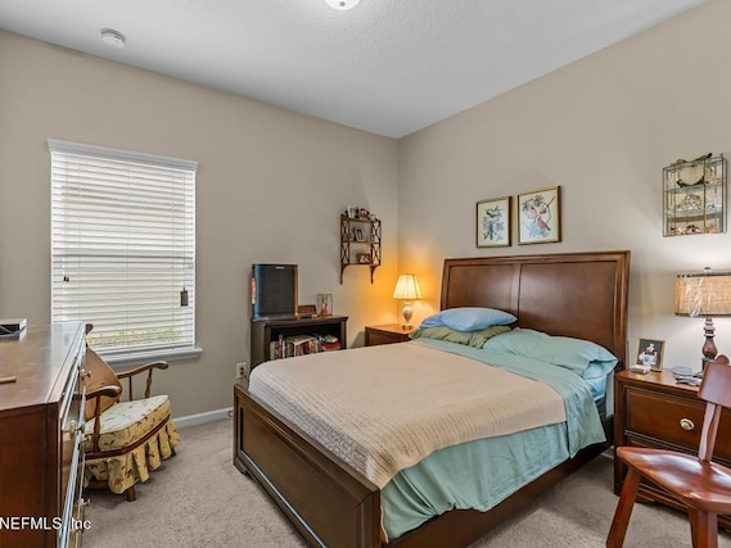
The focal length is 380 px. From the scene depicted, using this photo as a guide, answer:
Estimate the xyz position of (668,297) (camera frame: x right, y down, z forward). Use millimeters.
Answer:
(1951, 149, 2508)

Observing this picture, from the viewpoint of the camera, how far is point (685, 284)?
215 centimetres

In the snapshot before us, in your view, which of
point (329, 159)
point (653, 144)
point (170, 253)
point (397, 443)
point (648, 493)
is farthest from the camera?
point (329, 159)

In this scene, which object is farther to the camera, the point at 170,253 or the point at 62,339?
the point at 170,253

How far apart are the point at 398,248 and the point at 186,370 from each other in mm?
2628

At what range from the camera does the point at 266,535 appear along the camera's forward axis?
6.06 ft

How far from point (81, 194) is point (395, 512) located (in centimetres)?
294

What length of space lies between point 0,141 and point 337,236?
2.70 metres

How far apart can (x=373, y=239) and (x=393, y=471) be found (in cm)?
313

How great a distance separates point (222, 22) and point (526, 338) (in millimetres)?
2959

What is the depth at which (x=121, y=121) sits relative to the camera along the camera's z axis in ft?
9.38

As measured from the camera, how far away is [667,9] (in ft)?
7.87

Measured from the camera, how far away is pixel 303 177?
12.5 feet

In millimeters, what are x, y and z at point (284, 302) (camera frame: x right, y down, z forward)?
(-757, 263, 3520)

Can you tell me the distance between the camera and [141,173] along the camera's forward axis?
297cm

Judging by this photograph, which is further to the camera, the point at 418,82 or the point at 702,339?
the point at 418,82

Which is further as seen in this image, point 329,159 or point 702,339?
point 329,159

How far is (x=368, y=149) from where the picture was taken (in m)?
4.32

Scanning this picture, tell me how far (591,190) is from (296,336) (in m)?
2.75

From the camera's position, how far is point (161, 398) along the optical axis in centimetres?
254

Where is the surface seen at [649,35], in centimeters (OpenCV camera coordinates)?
(188, -159, 258)

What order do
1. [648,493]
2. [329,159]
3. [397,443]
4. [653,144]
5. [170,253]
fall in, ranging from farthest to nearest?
[329,159] → [170,253] → [653,144] → [648,493] → [397,443]

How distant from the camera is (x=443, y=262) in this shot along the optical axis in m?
3.99
